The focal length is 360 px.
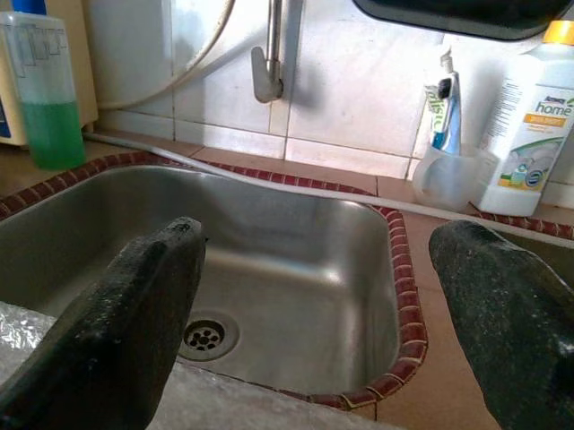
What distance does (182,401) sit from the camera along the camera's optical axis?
17.6 centimetres

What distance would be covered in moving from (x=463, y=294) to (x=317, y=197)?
1.348 ft

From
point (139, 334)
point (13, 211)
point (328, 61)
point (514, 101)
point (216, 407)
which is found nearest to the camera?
point (139, 334)

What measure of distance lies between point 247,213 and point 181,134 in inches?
7.48

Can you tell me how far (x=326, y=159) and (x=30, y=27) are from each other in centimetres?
40.1

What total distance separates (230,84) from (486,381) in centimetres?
54.3

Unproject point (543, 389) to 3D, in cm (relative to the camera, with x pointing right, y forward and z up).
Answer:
(4.4, 5.9, -3.0)

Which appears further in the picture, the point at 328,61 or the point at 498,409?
the point at 328,61

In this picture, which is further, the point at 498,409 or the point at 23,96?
the point at 23,96

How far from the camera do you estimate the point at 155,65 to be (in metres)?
0.56

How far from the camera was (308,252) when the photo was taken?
0.54m

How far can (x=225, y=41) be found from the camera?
527 millimetres

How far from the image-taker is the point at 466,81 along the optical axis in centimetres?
48.5

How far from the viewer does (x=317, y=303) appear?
509mm

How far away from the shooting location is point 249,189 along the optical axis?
1.686ft

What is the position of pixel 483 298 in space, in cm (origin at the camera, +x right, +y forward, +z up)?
(4.3, 7.6, -1.9)

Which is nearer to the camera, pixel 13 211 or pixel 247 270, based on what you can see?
pixel 13 211

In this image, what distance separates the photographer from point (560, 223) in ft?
1.53

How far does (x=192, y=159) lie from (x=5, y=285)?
0.875 feet

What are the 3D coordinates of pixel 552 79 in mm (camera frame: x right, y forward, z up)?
(300, 395, 145)

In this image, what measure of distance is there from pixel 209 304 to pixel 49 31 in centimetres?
37.6

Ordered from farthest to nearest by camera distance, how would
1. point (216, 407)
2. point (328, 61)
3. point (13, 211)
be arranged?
1. point (328, 61)
2. point (13, 211)
3. point (216, 407)

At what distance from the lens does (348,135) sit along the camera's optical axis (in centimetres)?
54.8
